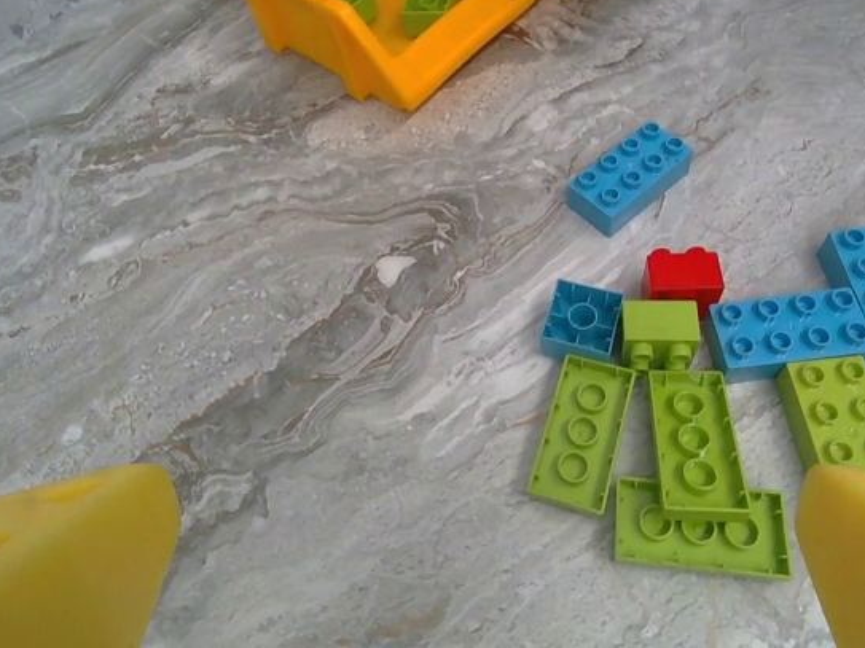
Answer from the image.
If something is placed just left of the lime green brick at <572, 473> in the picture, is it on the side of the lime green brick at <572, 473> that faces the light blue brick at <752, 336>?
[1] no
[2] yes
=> 1
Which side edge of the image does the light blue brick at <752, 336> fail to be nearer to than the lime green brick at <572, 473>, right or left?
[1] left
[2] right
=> 1
